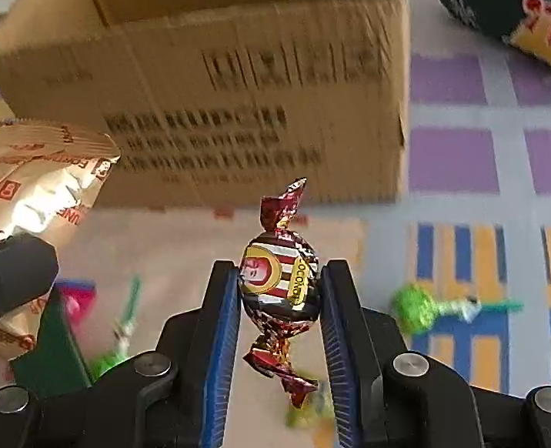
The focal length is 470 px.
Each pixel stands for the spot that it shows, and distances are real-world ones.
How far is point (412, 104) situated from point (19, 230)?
0.296 m

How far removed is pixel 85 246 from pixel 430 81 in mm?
290

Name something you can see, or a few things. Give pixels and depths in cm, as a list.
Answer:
- open cardboard box (242,71): 21.0 cm
- striped wrapped candy (281,283): 11.3 cm
- green lollipop (419,308): 23.1 cm

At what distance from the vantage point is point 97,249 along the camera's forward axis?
31.3cm

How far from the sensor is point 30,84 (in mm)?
227

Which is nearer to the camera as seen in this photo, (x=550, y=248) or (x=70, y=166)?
(x=70, y=166)

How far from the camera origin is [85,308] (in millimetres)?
267

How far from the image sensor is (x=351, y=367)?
83 millimetres

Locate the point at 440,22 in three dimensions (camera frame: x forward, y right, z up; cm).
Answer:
(39.7, 15.7, 18.5)

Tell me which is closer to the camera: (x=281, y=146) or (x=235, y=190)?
(x=281, y=146)

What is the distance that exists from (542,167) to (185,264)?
24.6cm

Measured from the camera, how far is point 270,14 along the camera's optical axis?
0.596ft

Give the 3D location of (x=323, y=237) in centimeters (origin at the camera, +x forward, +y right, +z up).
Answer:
(28.9, 2.9, -0.8)

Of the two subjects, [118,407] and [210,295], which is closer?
[118,407]

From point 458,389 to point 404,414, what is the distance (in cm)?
1.0

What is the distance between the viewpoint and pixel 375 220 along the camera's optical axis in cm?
28.9

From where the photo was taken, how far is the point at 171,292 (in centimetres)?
28.5

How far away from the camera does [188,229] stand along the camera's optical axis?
1.019ft
